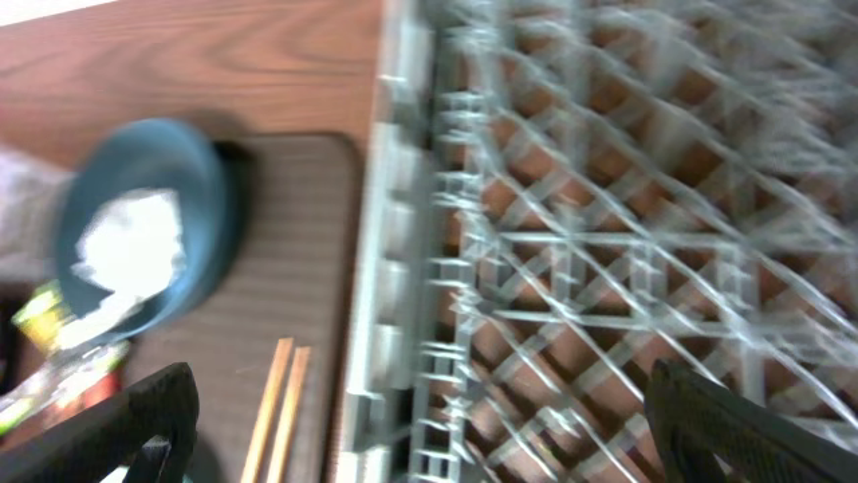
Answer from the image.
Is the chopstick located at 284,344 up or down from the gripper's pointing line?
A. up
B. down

B

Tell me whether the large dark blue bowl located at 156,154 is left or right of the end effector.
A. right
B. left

B

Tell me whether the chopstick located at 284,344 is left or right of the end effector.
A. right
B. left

B

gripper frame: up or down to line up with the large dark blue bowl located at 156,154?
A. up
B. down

B

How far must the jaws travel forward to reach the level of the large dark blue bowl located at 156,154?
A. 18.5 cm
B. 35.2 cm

B

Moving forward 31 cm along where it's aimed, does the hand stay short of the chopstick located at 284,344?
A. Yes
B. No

B

